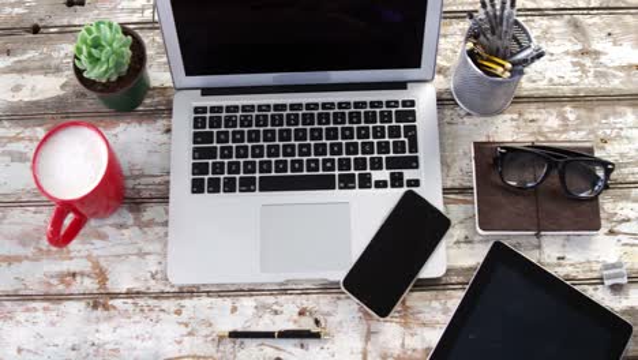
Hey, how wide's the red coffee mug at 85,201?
I'd estimate 10cm.
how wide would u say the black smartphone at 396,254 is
I'd put it at 7cm.
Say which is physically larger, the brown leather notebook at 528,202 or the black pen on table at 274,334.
The brown leather notebook is larger.
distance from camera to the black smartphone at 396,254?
Depth: 126cm.
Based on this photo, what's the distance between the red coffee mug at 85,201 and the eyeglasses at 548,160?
Around 53cm, point to point.
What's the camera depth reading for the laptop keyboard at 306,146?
About 129cm.
